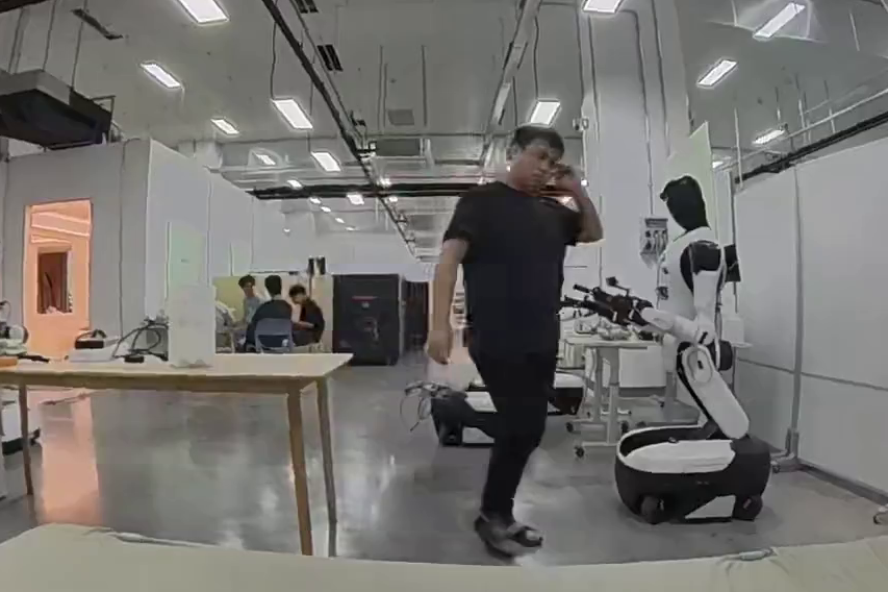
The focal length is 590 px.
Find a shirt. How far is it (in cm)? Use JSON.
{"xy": [521, 232], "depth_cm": 220.3}
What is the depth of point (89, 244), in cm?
677.3
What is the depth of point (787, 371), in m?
3.12
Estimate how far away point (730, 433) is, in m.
2.42
